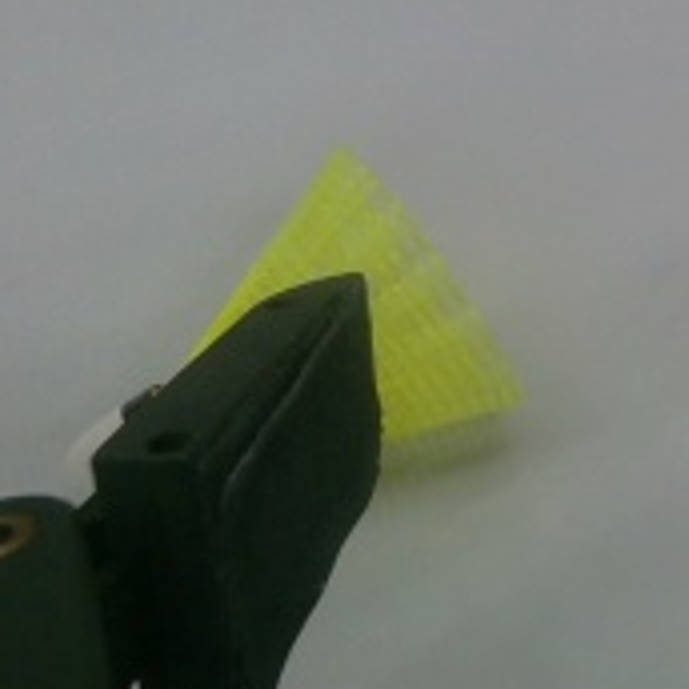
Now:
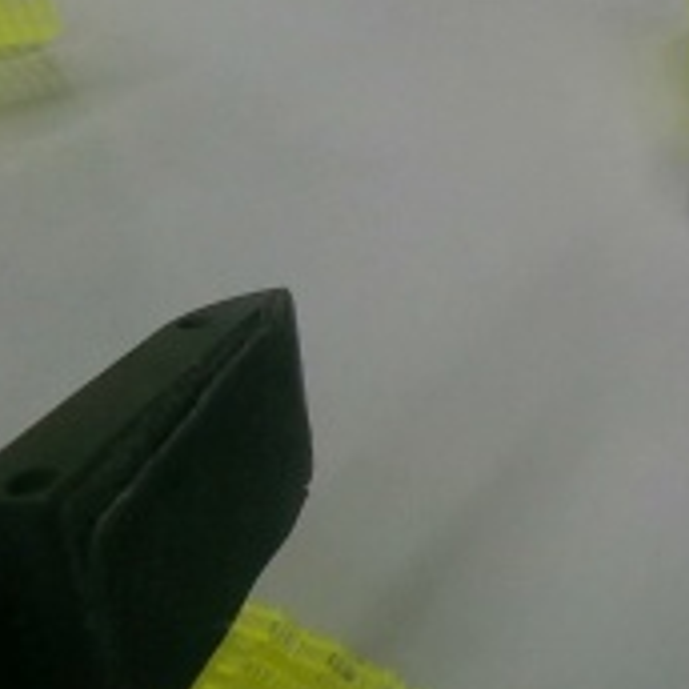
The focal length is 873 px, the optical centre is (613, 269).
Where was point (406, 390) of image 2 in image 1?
out of view
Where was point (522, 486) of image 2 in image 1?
out of view
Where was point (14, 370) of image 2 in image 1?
out of view
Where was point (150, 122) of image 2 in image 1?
[573, 492]
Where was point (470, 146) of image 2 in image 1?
out of view
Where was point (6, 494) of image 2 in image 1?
on the gripper
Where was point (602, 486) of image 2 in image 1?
out of view
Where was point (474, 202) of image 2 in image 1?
out of view
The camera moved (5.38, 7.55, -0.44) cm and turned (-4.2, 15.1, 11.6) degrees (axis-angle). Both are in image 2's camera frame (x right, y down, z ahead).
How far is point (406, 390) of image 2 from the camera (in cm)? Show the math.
In image 1: out of view, so can't triangulate
Depth ≈ 17.8 cm
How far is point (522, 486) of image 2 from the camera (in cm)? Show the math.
In image 1: out of view, so can't triangulate
Depth ≈ 17.4 cm
